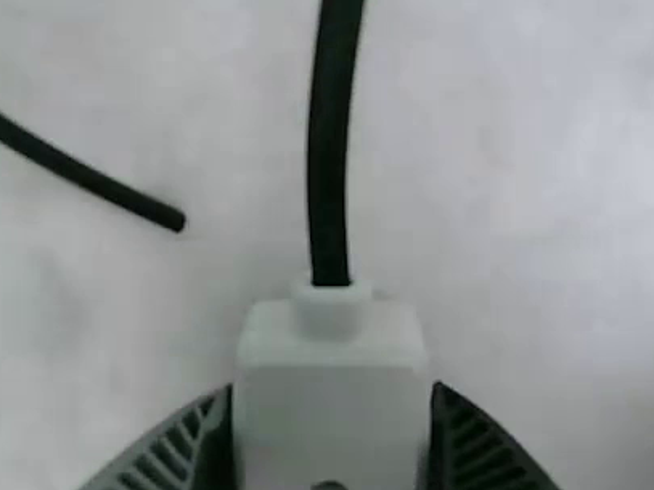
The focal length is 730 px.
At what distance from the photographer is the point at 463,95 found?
9.9cm

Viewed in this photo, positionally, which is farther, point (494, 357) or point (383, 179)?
point (494, 357)

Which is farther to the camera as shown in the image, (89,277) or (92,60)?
(89,277)

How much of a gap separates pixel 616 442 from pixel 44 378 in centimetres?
11.0

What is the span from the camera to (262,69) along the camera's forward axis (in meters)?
0.097

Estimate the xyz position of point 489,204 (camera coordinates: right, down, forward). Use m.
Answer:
(0.024, -0.006, 0.110)

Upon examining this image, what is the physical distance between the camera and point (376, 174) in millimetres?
107

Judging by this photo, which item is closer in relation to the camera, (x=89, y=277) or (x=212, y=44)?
(x=212, y=44)

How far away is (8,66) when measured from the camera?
3.77 inches

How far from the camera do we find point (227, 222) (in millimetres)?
111

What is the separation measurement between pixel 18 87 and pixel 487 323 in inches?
3.22

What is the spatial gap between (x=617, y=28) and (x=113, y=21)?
0.064 meters

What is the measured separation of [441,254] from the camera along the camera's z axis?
116 mm

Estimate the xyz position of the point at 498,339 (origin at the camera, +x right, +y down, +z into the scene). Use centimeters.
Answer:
(3.0, 1.6, 12.8)

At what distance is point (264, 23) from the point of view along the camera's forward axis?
9.3 cm

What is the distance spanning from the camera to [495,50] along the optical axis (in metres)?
0.096

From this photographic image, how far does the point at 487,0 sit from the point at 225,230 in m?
0.049

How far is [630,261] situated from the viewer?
0.117 m

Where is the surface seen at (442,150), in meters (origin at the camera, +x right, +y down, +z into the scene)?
(0.016, -0.013, 0.104)

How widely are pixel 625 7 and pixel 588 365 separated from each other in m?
0.064
